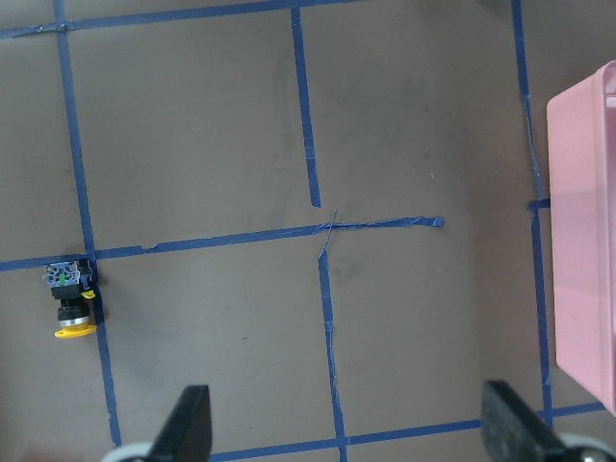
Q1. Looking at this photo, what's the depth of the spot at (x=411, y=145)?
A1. It's 47.5 cm away.

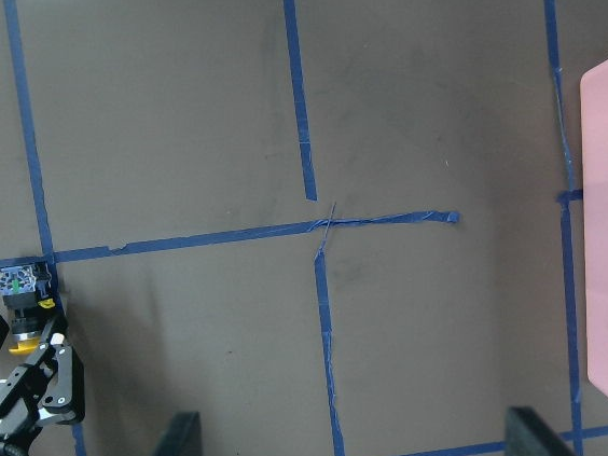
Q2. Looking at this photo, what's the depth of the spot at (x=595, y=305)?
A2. It's 45.3 cm away.

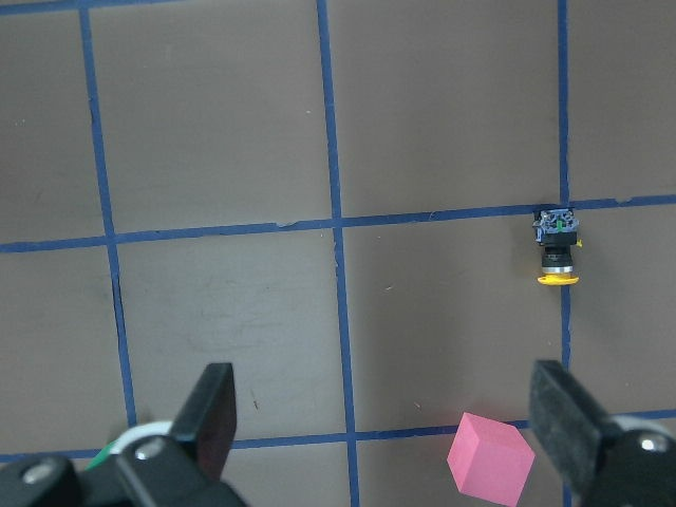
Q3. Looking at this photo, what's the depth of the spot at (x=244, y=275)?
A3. It's 52.3 cm away.

